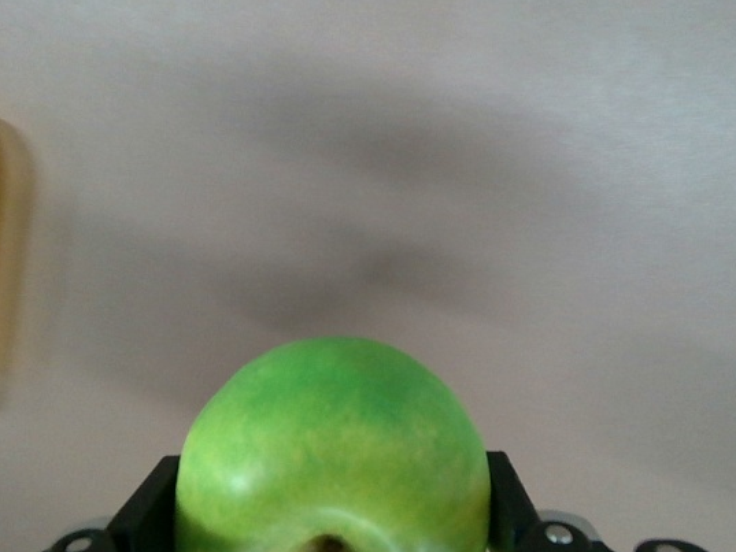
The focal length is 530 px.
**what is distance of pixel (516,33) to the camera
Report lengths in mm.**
Looks like 269 mm.

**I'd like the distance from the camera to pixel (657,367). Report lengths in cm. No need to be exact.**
Roughly 29 cm.

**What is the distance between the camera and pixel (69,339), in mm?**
About 413 mm from the camera.

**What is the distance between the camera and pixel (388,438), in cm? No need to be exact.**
About 11 cm from the camera.

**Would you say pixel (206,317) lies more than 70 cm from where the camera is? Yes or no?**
no

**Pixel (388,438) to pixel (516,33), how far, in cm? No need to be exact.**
Around 23 cm.

